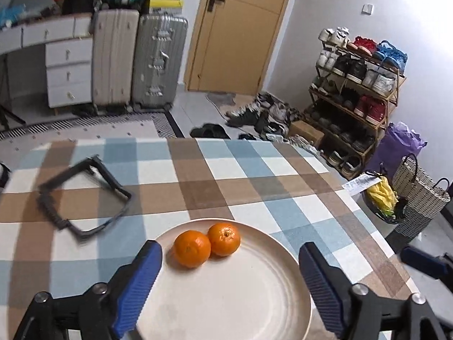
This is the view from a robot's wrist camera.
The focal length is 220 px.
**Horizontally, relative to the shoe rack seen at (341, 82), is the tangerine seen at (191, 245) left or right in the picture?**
left

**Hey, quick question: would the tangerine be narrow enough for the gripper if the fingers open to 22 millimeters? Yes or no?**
no

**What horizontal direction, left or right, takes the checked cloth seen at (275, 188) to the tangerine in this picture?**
left

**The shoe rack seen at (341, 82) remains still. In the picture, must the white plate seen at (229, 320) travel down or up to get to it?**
up

